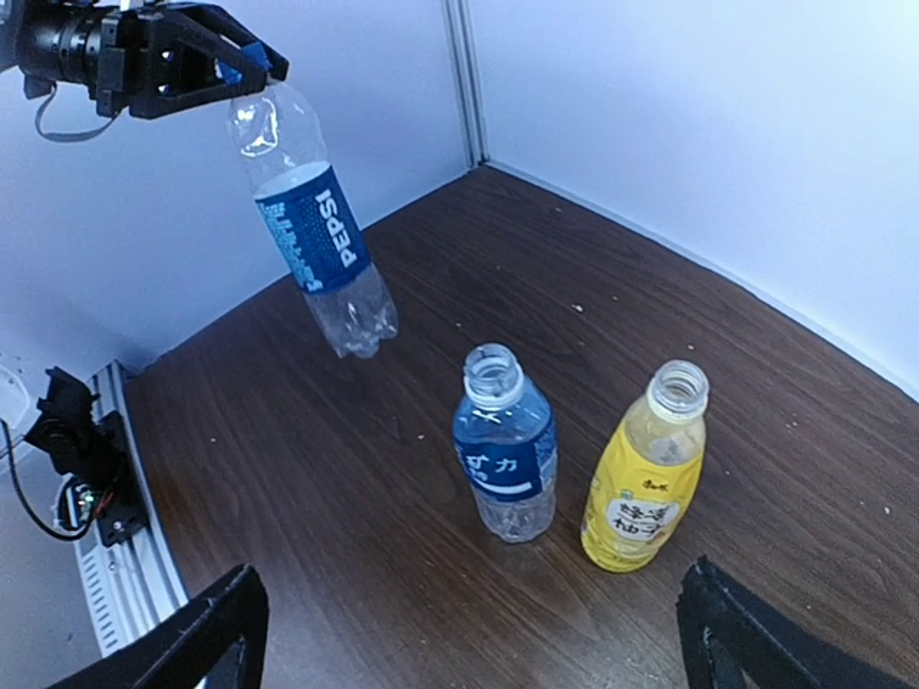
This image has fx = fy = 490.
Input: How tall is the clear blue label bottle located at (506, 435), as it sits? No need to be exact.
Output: approximately 0.20 meters
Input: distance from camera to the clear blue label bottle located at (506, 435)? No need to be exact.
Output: approximately 0.27 meters
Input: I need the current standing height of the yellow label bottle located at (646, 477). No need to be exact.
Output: approximately 0.21 meters
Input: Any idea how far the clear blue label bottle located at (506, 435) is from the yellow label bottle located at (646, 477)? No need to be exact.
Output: approximately 0.08 meters
